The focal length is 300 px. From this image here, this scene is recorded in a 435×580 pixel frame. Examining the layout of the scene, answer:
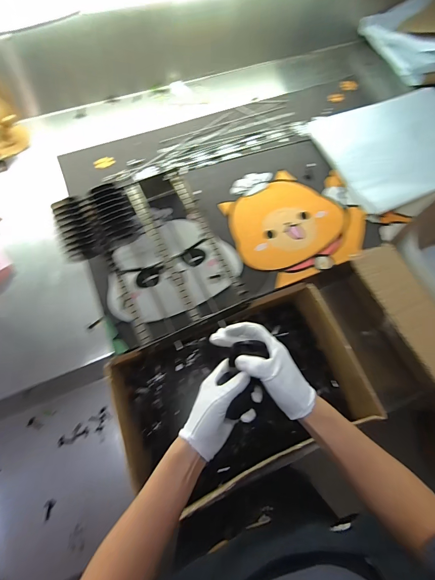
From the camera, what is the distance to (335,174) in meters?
0.670

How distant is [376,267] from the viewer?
53.9 centimetres

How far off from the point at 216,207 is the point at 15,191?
0.445m

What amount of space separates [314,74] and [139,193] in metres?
0.671

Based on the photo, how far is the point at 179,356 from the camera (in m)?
0.555

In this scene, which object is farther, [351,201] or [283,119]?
[283,119]

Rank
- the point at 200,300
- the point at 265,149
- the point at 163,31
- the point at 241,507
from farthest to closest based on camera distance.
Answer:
the point at 163,31, the point at 265,149, the point at 241,507, the point at 200,300

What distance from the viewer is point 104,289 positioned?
0.549 m

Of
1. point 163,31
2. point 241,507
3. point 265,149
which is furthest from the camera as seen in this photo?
point 163,31

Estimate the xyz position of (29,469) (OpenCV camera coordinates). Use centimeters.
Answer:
(-35.5, 34.0, 56.4)

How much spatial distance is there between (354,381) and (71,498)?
1.830 feet

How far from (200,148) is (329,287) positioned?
0.466m

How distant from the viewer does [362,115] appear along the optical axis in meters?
0.725

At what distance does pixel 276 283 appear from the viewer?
1.871 feet

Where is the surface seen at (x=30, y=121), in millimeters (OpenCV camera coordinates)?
(-429, -387, 685)

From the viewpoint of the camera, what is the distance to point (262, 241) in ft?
1.973

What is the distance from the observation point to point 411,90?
31.66 inches

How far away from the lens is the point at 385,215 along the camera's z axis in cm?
63.4

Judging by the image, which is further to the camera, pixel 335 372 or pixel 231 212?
pixel 231 212

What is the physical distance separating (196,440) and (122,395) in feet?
0.657

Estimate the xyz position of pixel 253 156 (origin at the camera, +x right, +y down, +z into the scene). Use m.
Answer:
(0.082, -0.304, 0.678)

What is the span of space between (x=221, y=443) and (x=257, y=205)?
1.506ft

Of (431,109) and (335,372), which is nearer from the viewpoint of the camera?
(335,372)
